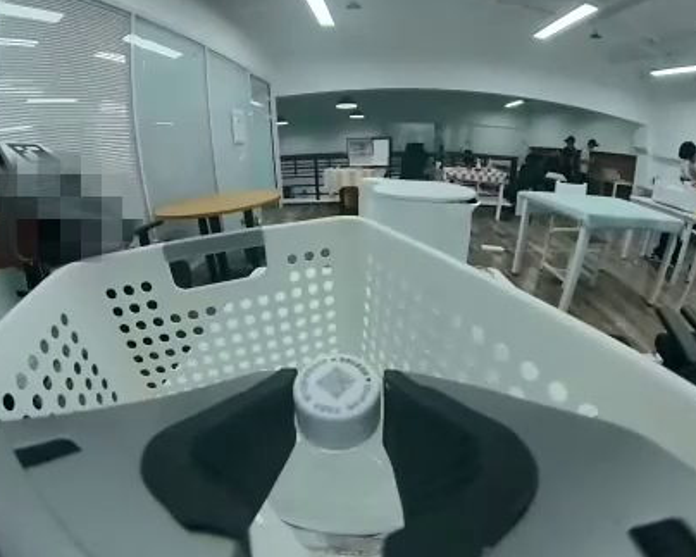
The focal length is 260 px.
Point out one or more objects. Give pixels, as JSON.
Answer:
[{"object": "clear bottle", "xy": [336, 490]}, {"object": "white cap", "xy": [336, 390]}]

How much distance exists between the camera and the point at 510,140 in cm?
448.6

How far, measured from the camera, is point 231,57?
2533 mm

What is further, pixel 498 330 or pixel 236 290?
pixel 236 290

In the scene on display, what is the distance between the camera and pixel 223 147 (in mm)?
2788

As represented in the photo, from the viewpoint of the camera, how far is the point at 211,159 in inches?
101.89

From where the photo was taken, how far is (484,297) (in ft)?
0.437

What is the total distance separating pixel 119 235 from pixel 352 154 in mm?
4125

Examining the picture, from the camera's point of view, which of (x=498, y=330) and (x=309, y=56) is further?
(x=309, y=56)

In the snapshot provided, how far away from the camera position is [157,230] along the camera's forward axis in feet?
6.423

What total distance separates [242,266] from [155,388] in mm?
2487

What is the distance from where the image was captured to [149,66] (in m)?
1.424

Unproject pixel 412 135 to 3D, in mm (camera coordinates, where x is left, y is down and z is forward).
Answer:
(-1334, -2858, 4711)

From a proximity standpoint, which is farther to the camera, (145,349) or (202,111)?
(202,111)

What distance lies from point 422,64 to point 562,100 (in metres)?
2.695

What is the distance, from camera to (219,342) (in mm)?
218

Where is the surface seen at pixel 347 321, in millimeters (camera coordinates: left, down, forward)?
(1, 44, 268)

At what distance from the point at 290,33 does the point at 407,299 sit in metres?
5.449
